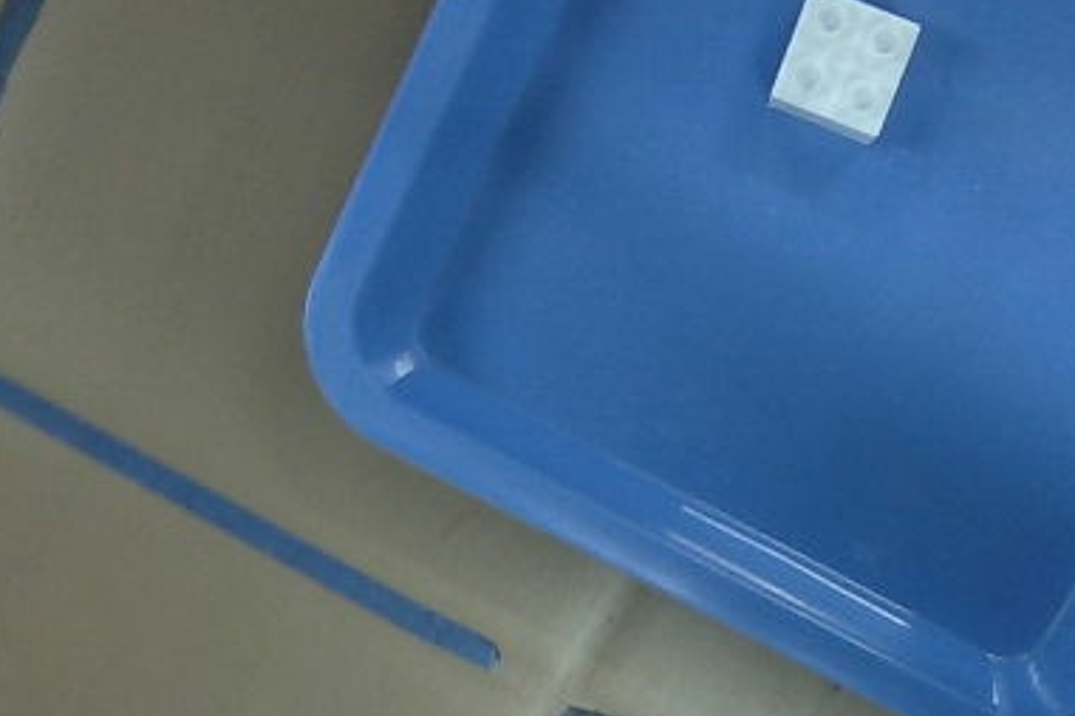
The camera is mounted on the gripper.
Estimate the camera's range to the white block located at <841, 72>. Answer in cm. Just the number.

33.8

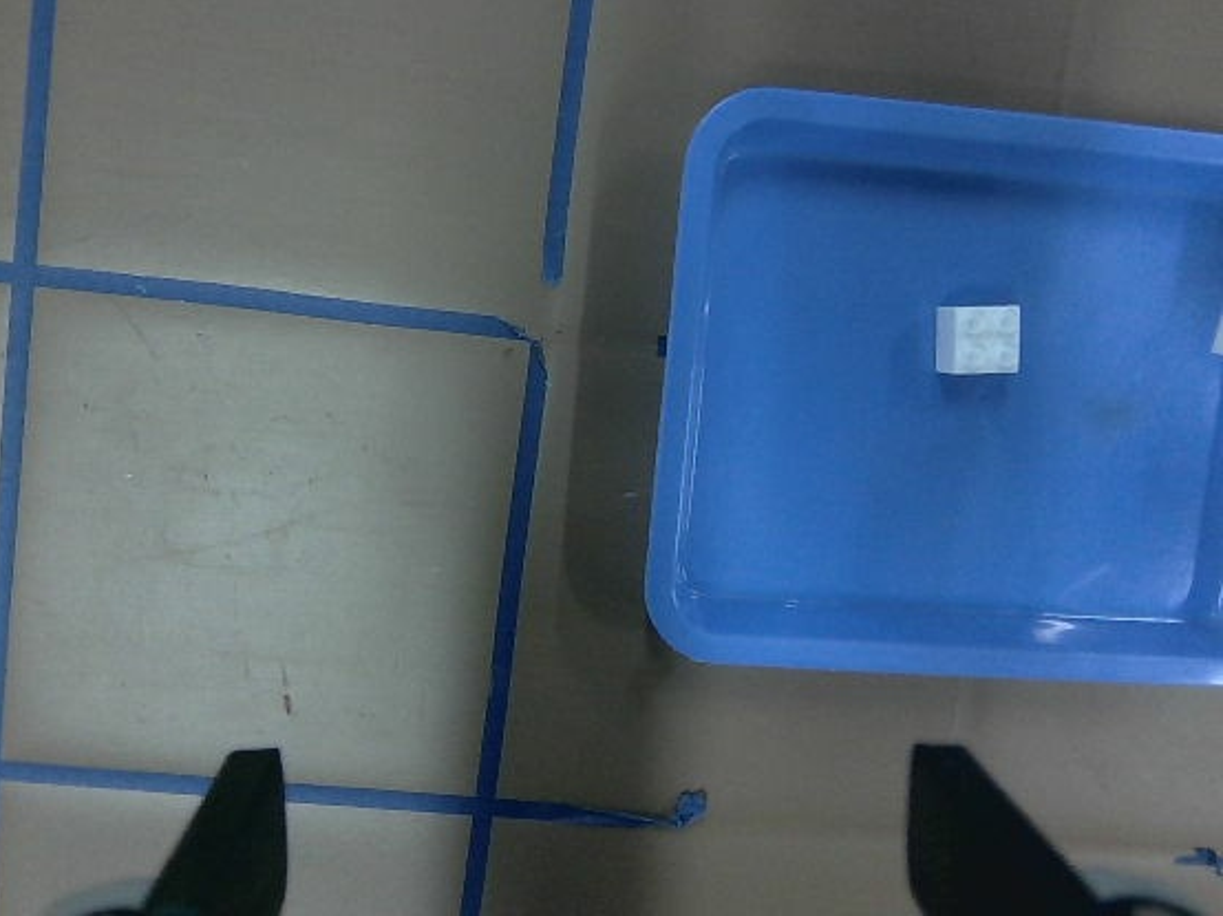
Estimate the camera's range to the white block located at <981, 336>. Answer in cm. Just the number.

47.1

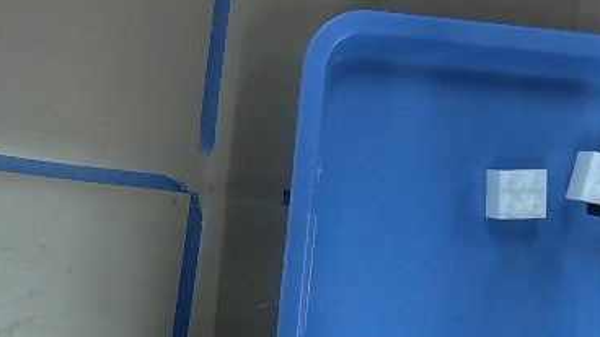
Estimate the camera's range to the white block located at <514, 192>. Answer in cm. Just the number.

47.7

